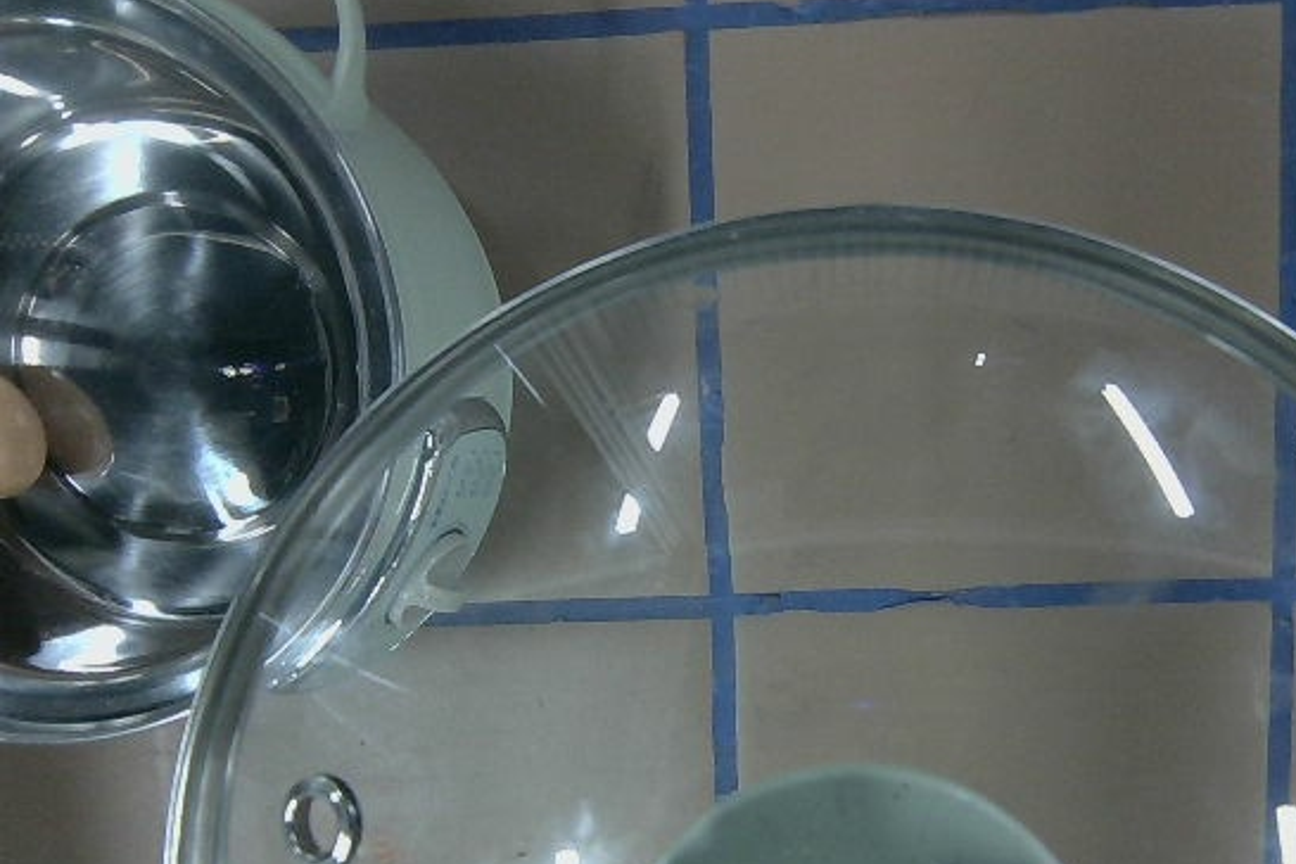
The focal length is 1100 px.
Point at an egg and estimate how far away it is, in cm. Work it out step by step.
Position in the image: (24, 442)
Edges: (23, 395), (23, 492)
Span in pixels = 492 − 395 = 97 px
Physical span ≈ 3.7 cm
Depth = focal length × physical span ÷ span in pixels = 1100 × 3.7 ÷ 97 = 42.0 cm
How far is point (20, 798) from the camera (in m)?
0.483
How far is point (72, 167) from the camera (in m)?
0.395
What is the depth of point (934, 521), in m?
0.459
